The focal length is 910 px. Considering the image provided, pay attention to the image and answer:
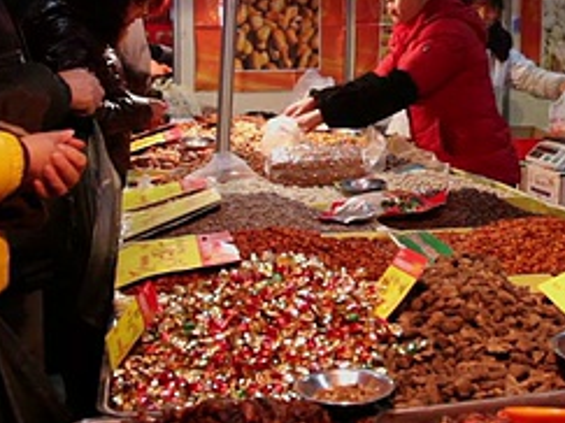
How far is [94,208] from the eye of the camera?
86.4 inches

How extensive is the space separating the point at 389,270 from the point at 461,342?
0.37 metres

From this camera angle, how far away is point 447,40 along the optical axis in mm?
3787

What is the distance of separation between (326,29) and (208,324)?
194 inches

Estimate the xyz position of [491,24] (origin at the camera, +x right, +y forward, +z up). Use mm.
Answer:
(1404, 5949, 1256)

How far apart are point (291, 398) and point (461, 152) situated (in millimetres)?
2664

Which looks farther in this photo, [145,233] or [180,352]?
[145,233]

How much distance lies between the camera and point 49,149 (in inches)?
64.7

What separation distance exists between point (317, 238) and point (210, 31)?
4.44m

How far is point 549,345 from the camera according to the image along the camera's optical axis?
1687 millimetres

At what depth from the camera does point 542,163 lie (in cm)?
544

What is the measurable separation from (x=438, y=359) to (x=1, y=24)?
1.08m

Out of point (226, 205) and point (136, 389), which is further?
point (226, 205)

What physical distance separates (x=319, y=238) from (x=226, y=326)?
662 millimetres

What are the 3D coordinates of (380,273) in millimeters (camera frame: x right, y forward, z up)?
(235, 2172, -147)

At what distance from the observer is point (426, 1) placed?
3884mm

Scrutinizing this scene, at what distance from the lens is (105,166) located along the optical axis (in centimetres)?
231

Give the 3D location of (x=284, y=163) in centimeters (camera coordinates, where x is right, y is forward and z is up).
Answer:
(1, 357, 19)

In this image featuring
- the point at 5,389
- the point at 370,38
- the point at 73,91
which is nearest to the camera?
the point at 5,389

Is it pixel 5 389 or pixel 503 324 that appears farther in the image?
pixel 503 324

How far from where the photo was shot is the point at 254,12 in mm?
6431

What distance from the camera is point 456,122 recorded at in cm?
401

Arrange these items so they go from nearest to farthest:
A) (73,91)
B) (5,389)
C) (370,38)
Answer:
(5,389), (73,91), (370,38)
